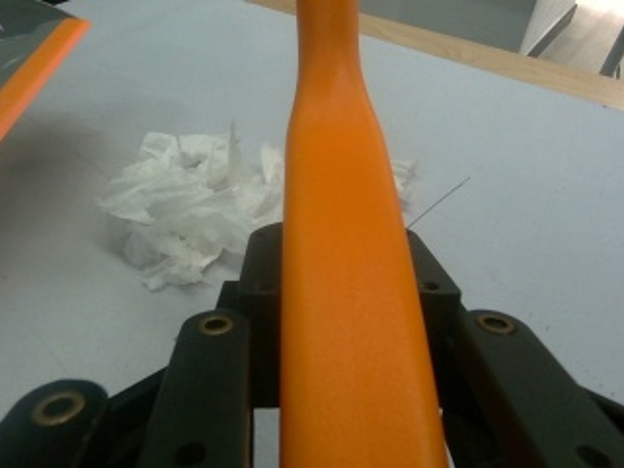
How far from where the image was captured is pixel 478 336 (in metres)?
0.072

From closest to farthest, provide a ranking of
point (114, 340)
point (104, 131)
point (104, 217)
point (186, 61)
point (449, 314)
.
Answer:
point (449, 314)
point (114, 340)
point (104, 217)
point (104, 131)
point (186, 61)

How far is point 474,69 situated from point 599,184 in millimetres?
168

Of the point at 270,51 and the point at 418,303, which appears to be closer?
the point at 418,303

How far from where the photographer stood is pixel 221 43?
0.428 metres

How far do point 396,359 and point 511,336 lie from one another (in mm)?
21

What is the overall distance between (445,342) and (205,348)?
4.4 centimetres

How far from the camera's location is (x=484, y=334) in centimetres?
7.2

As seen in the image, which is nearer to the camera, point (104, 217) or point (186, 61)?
point (104, 217)

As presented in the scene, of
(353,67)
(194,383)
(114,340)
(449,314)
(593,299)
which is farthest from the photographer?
(593,299)

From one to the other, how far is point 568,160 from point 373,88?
16.1 cm

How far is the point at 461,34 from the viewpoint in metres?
1.601

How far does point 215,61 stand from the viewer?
1.325 feet

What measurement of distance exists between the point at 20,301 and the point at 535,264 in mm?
276

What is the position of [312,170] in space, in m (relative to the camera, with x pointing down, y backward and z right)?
(-0.014, -0.091, 0.000)

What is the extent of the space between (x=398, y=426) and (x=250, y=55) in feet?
1.347

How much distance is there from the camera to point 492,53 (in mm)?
455

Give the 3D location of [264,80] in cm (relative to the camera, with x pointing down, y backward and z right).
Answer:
(-13.7, -37.7, -4.3)

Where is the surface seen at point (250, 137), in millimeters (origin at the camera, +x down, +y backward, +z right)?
(-73, -317, -47)

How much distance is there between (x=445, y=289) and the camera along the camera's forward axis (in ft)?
0.269

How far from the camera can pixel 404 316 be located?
7.1cm

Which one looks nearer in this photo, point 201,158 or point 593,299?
point 593,299

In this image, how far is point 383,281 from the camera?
2.96 inches
